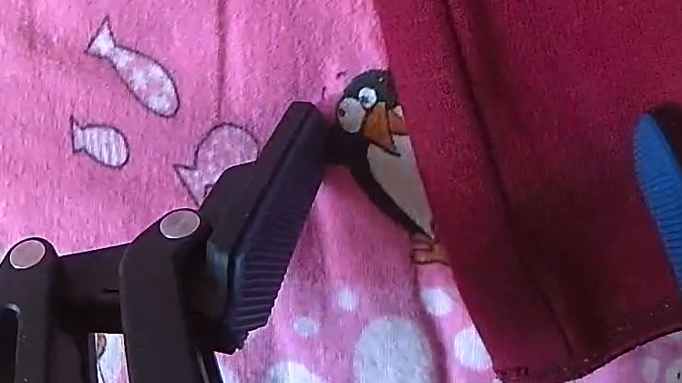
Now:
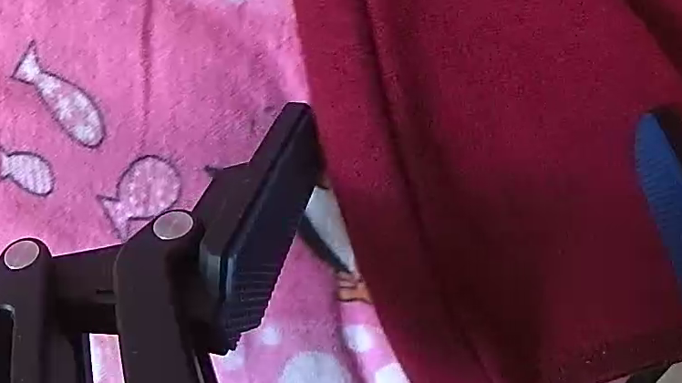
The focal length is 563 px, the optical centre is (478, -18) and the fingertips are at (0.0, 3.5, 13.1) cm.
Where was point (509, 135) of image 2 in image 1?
[576, 84]
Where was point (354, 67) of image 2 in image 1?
[424, 28]
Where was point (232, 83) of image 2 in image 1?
[306, 50]
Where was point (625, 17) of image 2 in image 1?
out of view
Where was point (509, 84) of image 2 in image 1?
[573, 33]
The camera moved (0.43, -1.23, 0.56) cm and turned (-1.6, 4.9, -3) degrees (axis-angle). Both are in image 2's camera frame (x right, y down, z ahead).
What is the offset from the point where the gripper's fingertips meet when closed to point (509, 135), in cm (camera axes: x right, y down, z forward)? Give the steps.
Same point in image 1: (576, 84)
Lens distortion: small
With the camera's turn undone = (576, 84) rotated by (1.6, -4.9, 3) degrees = (522, 70)
Shift in y = 70 - 135 = -65 px
Pixels from centre = 70 - (-18) = 88 px
Depth = (focal length * move down - pixels from centre * move ahead) / shift = (563 * (-1.23) - 88 * 0.56) / (-65) = (-692.49 - 49.28) / (-65) = -741.77 / (-65) = 11.4 cm
Right of the camera = (x - centre x) * depth / focal length = (509 - 478) * 11.4 / 563 = 0.6 cm
Down from the camera = (y - centre y) * depth / focal length = (135 - (-18)) * 11.4 / 563 = 3.1 cm
Offset = (right, down, depth) - fingertips = (0.6, 3.1, 11.4) - (0.0, 3.5, 13.1) = (0.6, -0.4, -1.7) cm
If I closed now, would that point be between the fingertips? yes
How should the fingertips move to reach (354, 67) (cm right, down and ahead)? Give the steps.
Same point in image 1: (424, 28)
Lens distortion: small
With the camera's turn undone = (424, 28) rotated by (1.6, -4.9, 3) degrees = (373, 8)
Shift in y = 8 - 67 = -59 px
Pixels from centre = 8 - (-18) = 26 px
Depth = (focal length * move down - pixels from centre * move ahead) / shift = (563 * (-1.23) - 26 * 0.56) / (-59) = (-692.49 - 14.56) / (-59) = -707.05 / (-59) = 12.0 cm
Right of the camera = (x - centre x) * depth / focal length = (354 - 478) * 12.0 / 563 = -2.6 cm
Down from the camera = (y - centre y) * depth / focal length = (67 - (-18)) * 12.0 / 563 = 1.8 cm
Offset = (right, down, depth) - fingertips = (-2.6, 1.8, 12.0) - (0.0, 3.5, 13.1) = (-2.6, -1.7, -1.1) cm
If I closed now, would that point be between the fingertips? no
